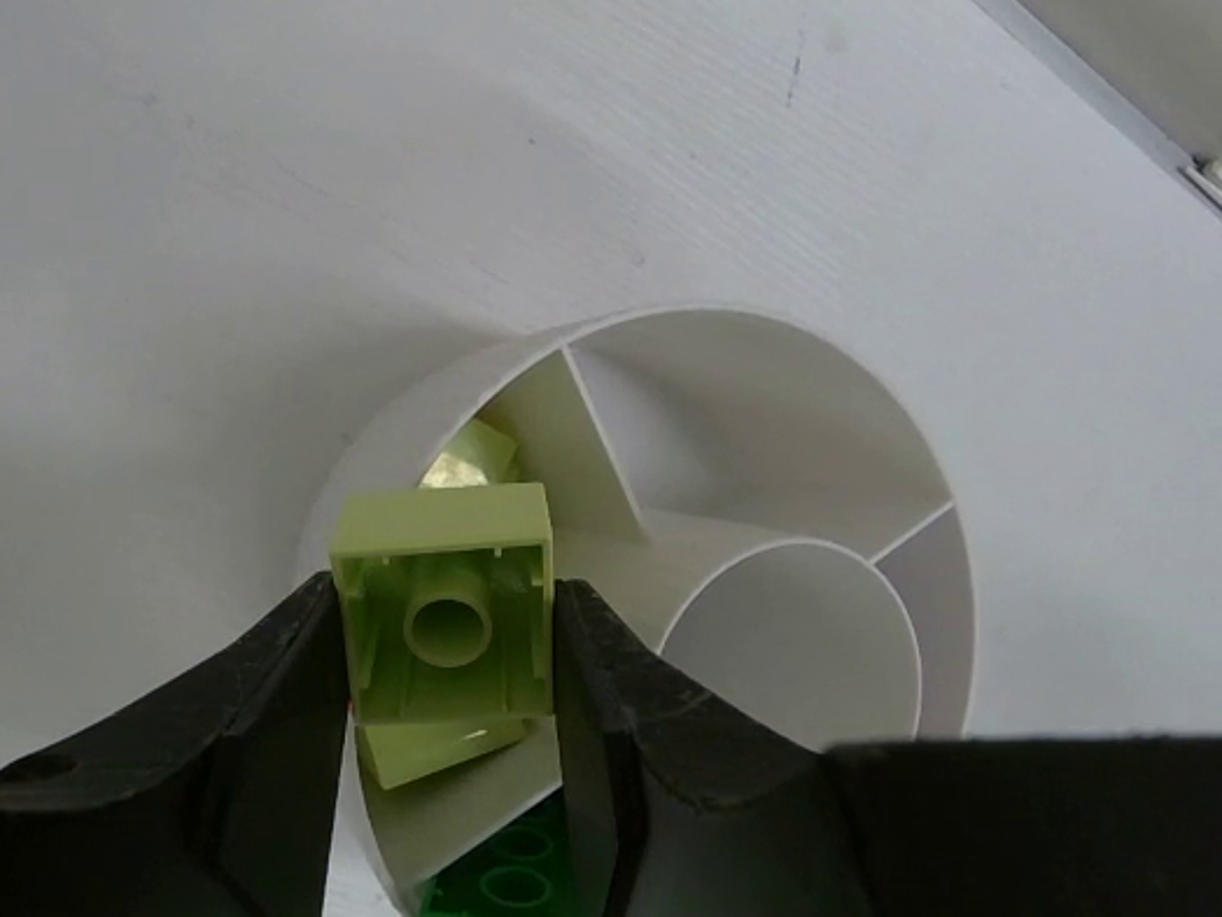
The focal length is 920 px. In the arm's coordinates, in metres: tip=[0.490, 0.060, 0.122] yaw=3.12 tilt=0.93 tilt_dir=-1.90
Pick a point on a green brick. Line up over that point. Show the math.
Green brick: pixel (514, 915)
Going straight down, the gripper lands at: (448, 595)
Error right in the image ≈ 0.011 m
Error up in the image ≈ -0.055 m
Image right, in the arm's axes = (cos(yaw), sin(yaw)) = (cos(3.12), sin(3.12)) = (-1.000, 0.022)
Image up, in the arm's axes = (-sin(yaw), cos(yaw)) = (-0.022, -1.000)
Move = error right · image right + error up · image up = 0.011 · (-1.000, 0.022) + (-0.055) · (-0.022, -1.000) = (-0.010, 0.055) m
Target = tip + move = (0.490, 0.060) + (-0.010, 0.055) = (0.480, 0.115) m
Distance to move = √((-0.010)² + 0.055²) = 0.056 m
Lined up already (within 0.02 m)? 0.056 ≥ 0.02, so no
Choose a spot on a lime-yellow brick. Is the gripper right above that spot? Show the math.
Lime-yellow brick: pixel (441, 591)
Going straight down, the gripper lands at: (448, 595)
Error right in the image ≈ -0.006 m
Error up in the image ≈ 0.003 m
Image right, in the arm's axes = (cos(yaw), sin(yaw)) = (cos(3.12), sin(3.12)) = (-1.000, 0.022)
Image up, in the arm's axes = (-sin(yaw), cos(yaw)) = (-0.022, -1.000)
Move = error right · image right + error up · image up = -0.006 · (-1.000, 0.022) + 0.003 · (-0.022, -1.000) = (0.006, -0.003) m
Target = tip + move = (0.490, 0.060) + (0.006, -0.003) = (0.496, 0.057) m
Distance to move = √(0.006² + (-0.003)²) = 0.007 m
Lined up (within 0.02 m)? 0.007 < 0.02, so yes
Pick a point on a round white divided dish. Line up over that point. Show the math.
Round white divided dish: pixel (794, 367)
Going straight down, the gripper lands at: (448, 595)
Error right in the image ≈ 0.086 m
Error up in the image ≈ 0.043 m
Image right, in the arm's axes = (cos(yaw), sin(yaw)) = (cos(3.12), sin(3.12)) = (-1.000, 0.022)
Image up, in the arm's axes = (-sin(yaw), cos(yaw)) = (-0.022, -1.000)
Move = error right · image right + error up · image up = 0.086 · (-1.000, 0.022) + 0.043 · (-0.022, -1.000) = (-0.087, -0.041) m
Target = tip + move = (0.490, 0.060) + (-0.087, -0.041) = (0.403, 0.019) m
Distance to move = √((-0.087)² + (-0.041)²) = 0.096 m
Lined up already (within 0.02 m)? 0.096 ≥ 0.02, so no
